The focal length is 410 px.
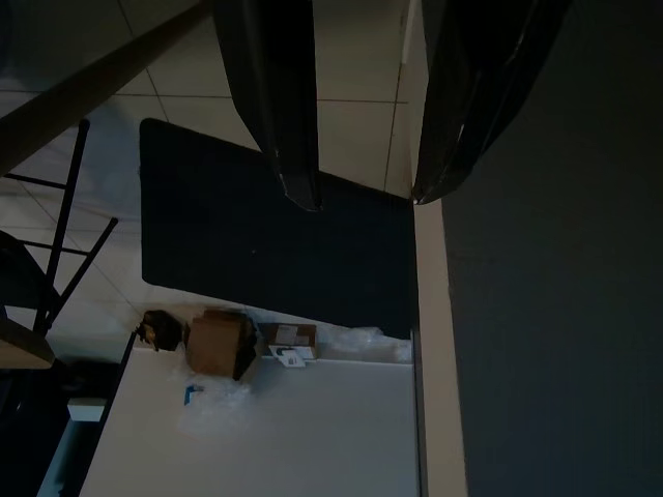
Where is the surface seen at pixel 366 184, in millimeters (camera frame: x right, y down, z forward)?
(98, -199, 1161)

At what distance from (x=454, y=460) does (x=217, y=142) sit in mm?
940

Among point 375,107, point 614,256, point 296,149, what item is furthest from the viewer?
point 375,107

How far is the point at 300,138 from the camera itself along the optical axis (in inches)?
2.99

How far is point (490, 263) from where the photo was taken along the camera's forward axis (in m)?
0.370

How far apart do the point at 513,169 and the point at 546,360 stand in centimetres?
20.8

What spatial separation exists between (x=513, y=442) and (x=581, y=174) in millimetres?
288

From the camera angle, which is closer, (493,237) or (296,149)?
(296,149)

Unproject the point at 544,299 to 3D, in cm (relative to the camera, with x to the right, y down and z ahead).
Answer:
(17.9, 3.6, 34.9)

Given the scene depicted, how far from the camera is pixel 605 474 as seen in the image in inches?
10.85

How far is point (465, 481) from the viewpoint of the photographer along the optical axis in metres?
0.273

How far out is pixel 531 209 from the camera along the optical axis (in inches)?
15.87

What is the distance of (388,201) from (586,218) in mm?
802

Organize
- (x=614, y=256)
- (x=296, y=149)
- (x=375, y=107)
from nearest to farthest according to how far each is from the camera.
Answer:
1. (x=296, y=149)
2. (x=614, y=256)
3. (x=375, y=107)

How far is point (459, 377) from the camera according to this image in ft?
1.023

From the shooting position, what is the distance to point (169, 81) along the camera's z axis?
36.04 inches

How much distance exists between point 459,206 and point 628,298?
0.530ft

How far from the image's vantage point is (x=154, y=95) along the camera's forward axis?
949 millimetres

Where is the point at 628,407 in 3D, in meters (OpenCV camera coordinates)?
(0.215, 0.109, 0.300)

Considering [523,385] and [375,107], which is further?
[375,107]

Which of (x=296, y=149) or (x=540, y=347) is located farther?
(x=540, y=347)

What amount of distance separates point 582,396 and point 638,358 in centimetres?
6.0

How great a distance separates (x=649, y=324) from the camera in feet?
1.101
